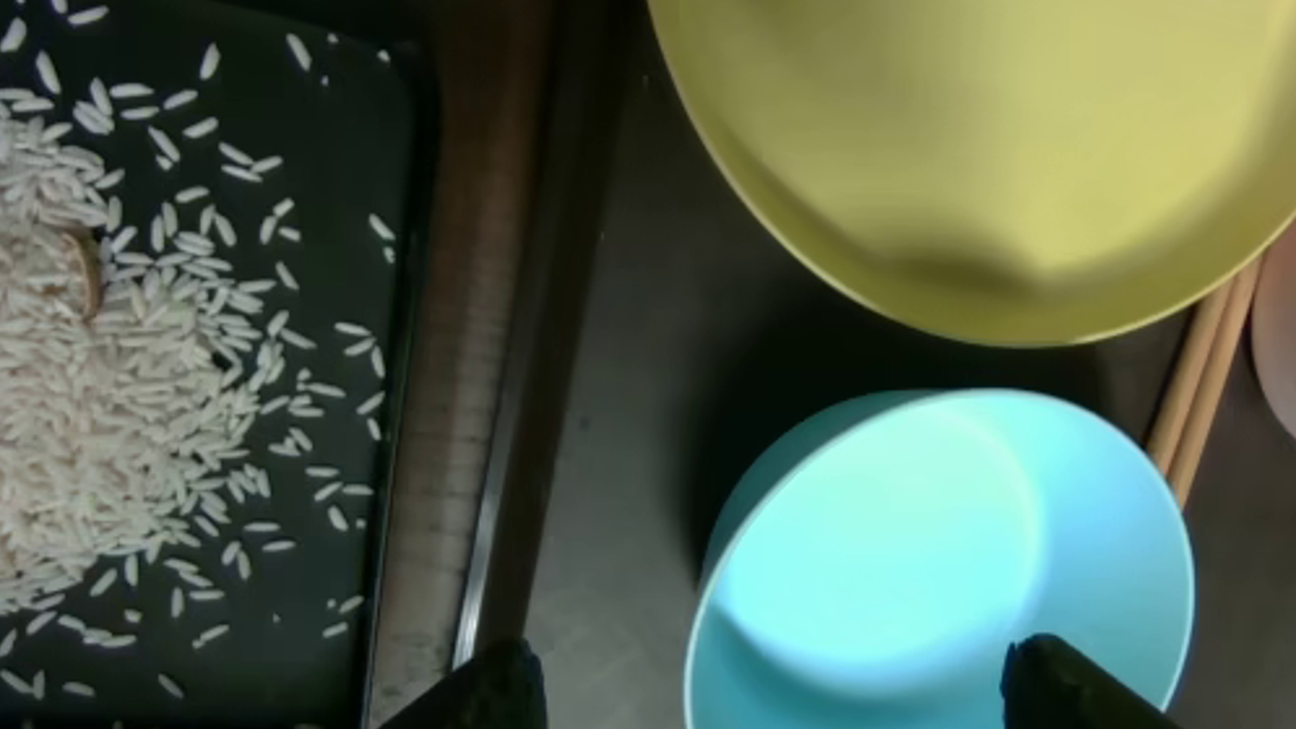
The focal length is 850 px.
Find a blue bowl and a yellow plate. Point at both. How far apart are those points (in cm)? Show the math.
Blue bowl: pixel (951, 522), depth ≈ 22.6 cm
Yellow plate: pixel (1026, 102), depth ≈ 20.6 cm
Offset across the image ≈ 10.7 cm
Depth offset = 22.6 - 20.6 = 2.0 cm
Distance = √(offset across the image² + depth offset²) = √(10.7² + 2.0²) = 10.9 cm
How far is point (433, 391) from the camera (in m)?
0.190
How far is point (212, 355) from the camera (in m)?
0.176
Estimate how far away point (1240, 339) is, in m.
0.241
